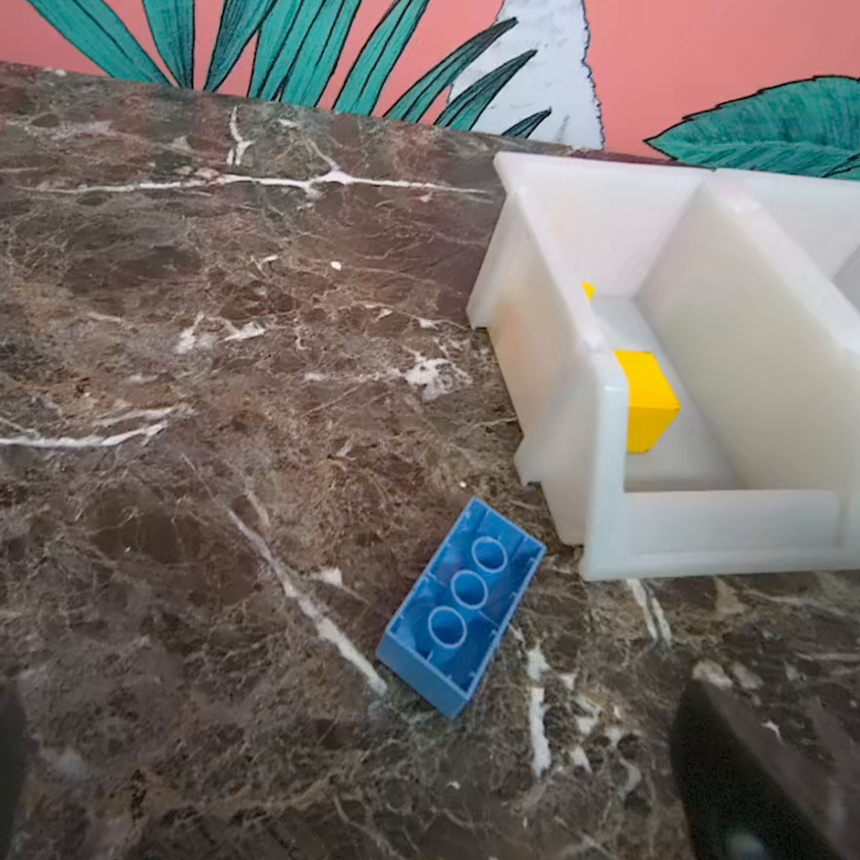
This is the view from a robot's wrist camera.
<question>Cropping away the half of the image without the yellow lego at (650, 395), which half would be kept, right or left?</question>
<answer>Right</answer>
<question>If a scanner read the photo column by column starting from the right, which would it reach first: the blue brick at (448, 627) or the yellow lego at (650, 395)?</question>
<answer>The yellow lego</answer>
